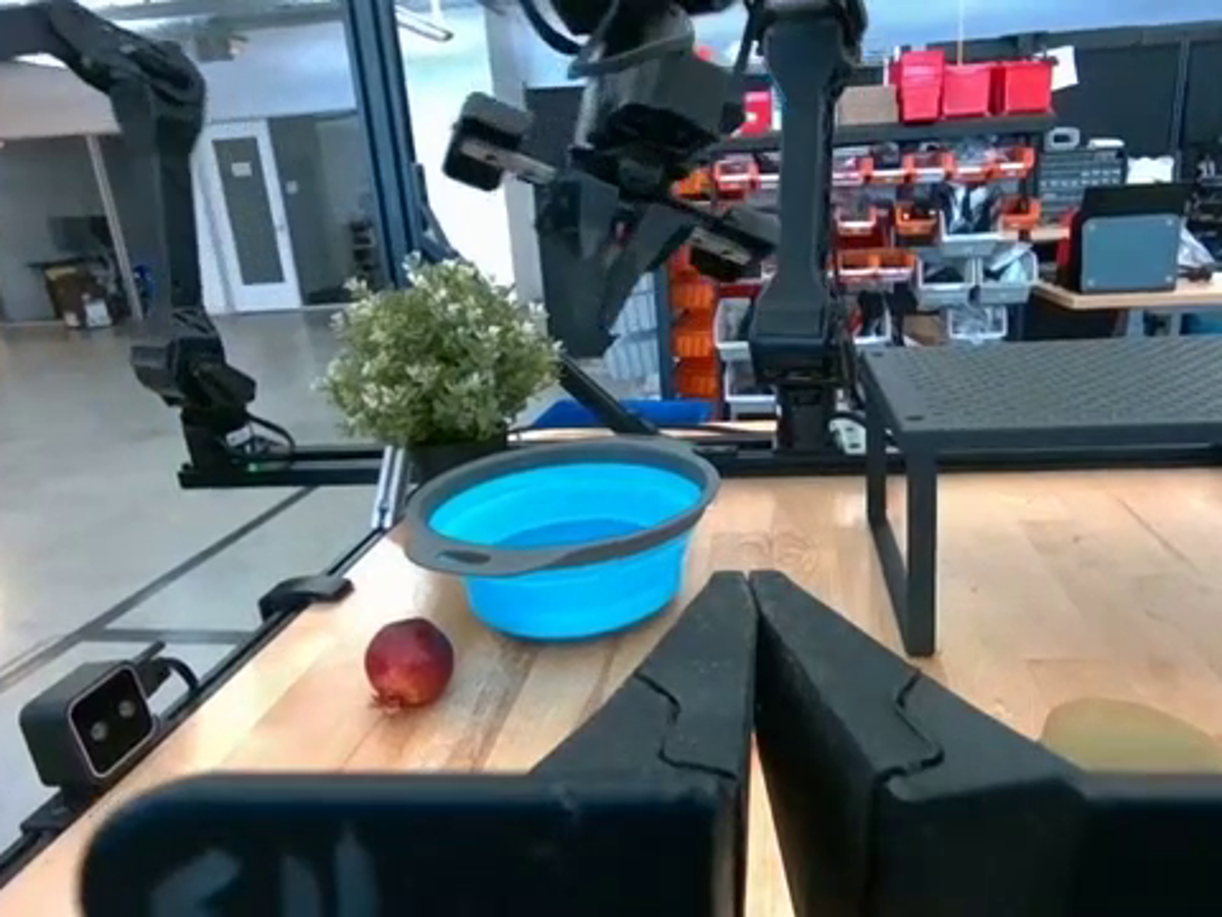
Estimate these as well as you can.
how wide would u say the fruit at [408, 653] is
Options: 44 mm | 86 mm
44 mm

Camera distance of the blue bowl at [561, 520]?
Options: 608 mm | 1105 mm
608 mm

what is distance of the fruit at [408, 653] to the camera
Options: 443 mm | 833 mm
443 mm

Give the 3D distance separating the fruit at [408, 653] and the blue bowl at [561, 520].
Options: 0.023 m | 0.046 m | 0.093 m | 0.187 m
0.187 m

